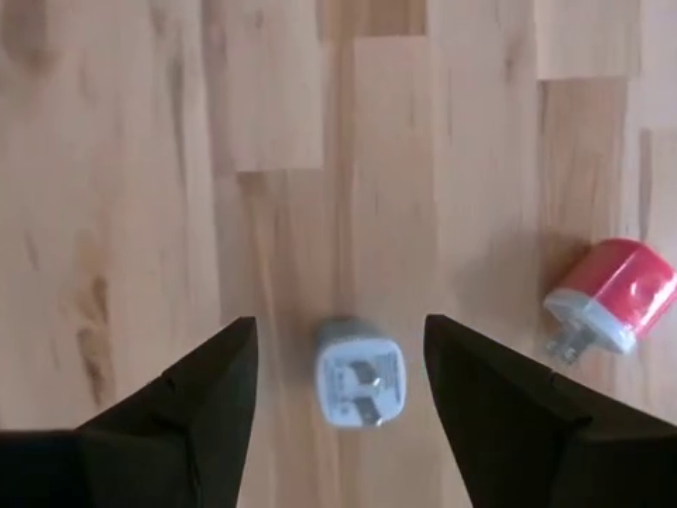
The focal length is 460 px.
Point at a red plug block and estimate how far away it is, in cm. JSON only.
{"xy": [611, 294], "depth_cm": 16.2}
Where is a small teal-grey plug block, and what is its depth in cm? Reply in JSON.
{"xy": [360, 370], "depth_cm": 15.2}
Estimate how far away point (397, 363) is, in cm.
15.4
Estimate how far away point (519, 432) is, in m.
0.068
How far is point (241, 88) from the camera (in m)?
0.178
